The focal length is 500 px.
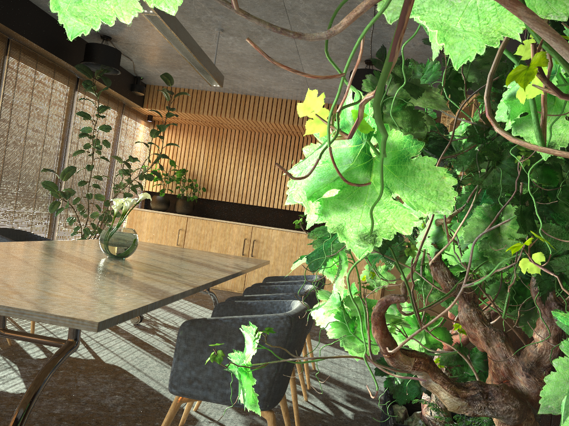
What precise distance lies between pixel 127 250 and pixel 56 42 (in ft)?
12.4

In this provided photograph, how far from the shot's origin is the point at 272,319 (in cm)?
252

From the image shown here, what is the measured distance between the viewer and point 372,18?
487cm

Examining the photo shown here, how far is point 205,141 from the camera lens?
9.87 metres

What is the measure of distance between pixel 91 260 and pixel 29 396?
1.43 meters

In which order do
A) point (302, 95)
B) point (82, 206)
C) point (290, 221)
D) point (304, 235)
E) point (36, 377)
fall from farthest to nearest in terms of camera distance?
point (290, 221)
point (304, 235)
point (302, 95)
point (82, 206)
point (36, 377)

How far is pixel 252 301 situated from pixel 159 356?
1.92m

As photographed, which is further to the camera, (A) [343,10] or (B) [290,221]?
(B) [290,221]

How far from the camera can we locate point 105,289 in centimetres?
251

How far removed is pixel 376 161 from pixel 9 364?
171 inches

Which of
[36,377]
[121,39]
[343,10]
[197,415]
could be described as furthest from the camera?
[121,39]

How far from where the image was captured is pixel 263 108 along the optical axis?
28.1 feet

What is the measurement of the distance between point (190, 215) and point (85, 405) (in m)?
6.57

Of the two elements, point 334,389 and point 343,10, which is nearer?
point 334,389

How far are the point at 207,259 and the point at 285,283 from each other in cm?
93

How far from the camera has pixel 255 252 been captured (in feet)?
29.6

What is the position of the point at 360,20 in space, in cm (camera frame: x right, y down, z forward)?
(76, -193, 496)

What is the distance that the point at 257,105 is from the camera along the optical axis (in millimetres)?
8579

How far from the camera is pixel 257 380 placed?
252cm

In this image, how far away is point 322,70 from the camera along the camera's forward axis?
669 cm

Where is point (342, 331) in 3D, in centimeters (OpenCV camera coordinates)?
(11, 23, 95)

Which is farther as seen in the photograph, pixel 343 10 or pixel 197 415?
pixel 343 10

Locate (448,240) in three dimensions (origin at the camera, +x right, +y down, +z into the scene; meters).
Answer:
(0.29, 0.05, 0.89)
